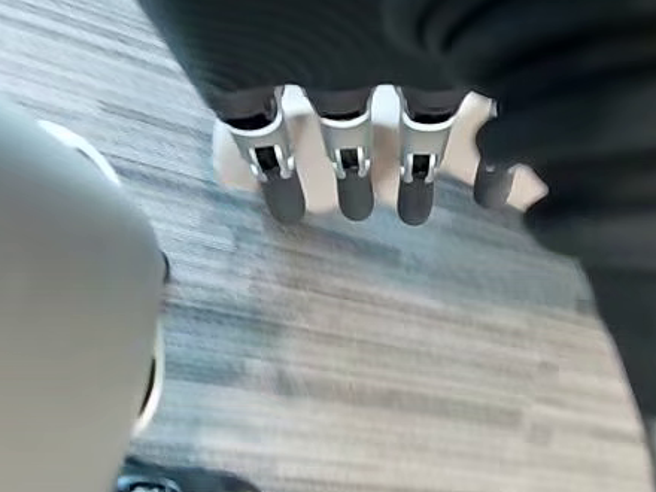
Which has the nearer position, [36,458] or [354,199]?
[36,458]

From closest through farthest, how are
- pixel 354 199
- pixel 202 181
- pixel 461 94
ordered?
pixel 461 94 < pixel 354 199 < pixel 202 181

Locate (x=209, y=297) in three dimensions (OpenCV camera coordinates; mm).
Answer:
(-122, 54, 485)

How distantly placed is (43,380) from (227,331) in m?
0.355

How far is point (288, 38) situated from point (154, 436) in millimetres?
481

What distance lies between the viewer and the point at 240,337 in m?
0.491

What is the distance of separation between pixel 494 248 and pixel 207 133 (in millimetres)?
359

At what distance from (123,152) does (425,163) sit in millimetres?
379

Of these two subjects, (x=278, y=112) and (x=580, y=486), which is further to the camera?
(x=580, y=486)

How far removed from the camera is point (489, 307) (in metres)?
0.543

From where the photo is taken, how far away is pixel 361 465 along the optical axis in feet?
1.684

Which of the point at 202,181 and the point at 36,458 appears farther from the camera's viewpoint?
the point at 202,181

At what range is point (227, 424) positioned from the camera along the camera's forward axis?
48.7 cm

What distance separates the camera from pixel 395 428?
0.520m

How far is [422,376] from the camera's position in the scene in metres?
0.526

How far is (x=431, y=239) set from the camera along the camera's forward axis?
0.532 meters

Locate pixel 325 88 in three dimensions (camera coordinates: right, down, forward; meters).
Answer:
(0.000, -0.031, 0.090)

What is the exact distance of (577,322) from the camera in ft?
1.862

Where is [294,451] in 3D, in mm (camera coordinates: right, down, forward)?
(-35, 224, 501)

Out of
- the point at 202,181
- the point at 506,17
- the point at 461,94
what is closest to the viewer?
the point at 506,17

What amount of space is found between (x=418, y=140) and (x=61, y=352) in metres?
0.128

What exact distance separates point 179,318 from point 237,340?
0.063 meters

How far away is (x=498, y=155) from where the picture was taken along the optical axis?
0.206 feet
